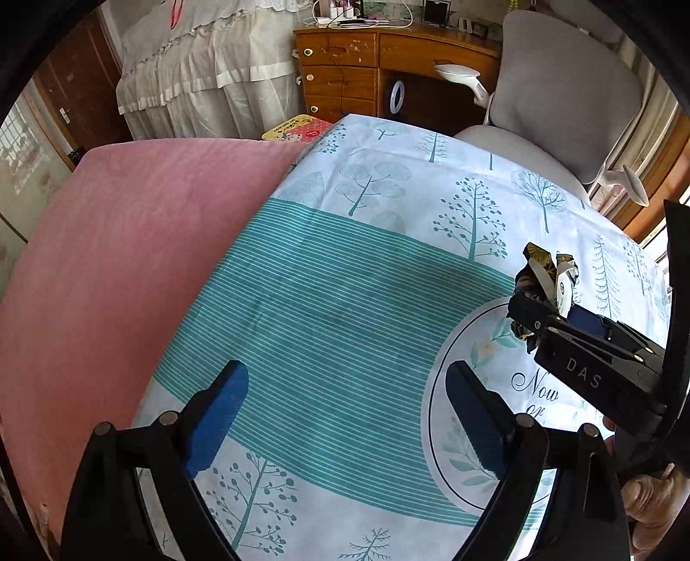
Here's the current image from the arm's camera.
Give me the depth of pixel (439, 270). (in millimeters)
229 millimeters from the camera.
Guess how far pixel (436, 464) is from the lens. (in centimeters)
Roughly 16 centimeters.
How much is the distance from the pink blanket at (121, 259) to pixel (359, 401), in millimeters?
About 592 millimeters, straight-line.
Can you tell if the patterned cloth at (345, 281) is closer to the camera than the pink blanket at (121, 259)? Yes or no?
yes
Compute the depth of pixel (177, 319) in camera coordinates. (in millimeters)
Looks like 370 millimeters.
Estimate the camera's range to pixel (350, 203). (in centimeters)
The depth is 27 centimeters.
